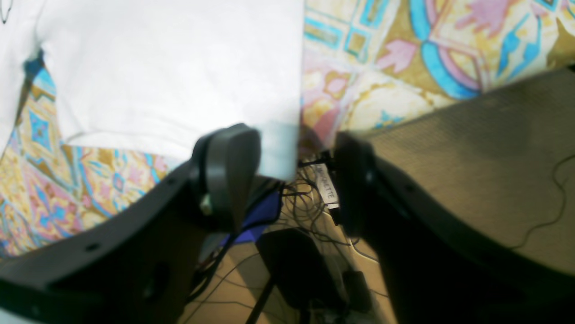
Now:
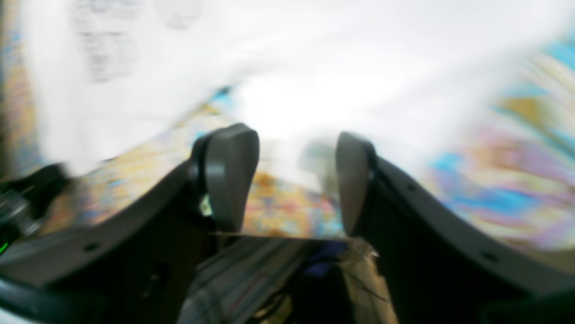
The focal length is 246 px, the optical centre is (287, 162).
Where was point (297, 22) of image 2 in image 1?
out of view
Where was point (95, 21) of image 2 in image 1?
out of view
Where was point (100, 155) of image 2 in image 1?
out of view
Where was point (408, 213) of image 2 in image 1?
on the gripper
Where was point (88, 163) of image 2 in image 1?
out of view
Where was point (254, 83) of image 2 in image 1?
[54, 42]
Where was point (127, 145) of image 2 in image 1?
out of view
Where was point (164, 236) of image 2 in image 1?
on the gripper
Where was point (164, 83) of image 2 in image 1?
out of view
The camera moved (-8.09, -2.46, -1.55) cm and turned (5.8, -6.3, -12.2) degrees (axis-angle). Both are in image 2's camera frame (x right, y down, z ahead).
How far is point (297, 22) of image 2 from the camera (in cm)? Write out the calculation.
Same point in image 1: out of view, so can't triangulate
Estimated depth ≈ 15.4 cm
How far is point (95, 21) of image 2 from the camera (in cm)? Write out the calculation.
Same point in image 1: out of view, so can't triangulate
Estimated depth ≈ 28.0 cm
